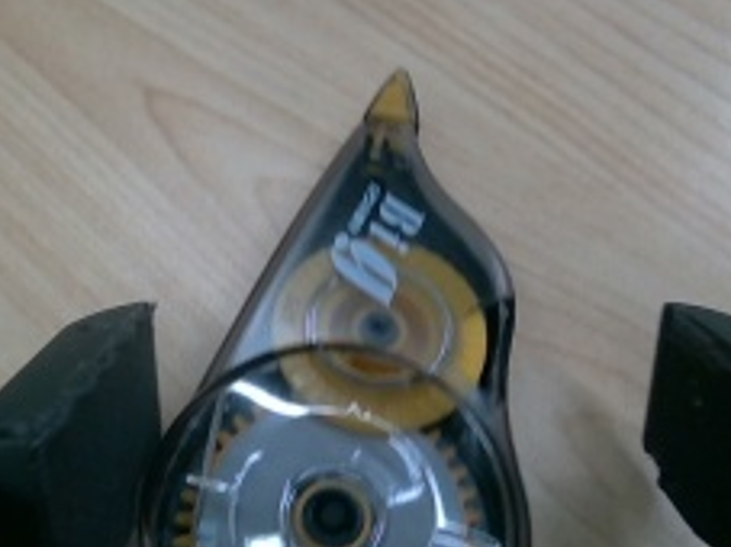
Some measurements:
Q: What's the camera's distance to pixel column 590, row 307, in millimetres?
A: Maybe 123 millimetres.
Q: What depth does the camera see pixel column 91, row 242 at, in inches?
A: That's 4.8 inches.
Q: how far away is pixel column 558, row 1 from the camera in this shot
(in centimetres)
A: Approximately 16.0 centimetres.
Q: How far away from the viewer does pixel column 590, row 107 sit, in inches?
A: 5.7 inches or so.
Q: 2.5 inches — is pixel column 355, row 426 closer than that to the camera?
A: No.
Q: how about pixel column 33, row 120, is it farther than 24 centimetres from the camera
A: No.
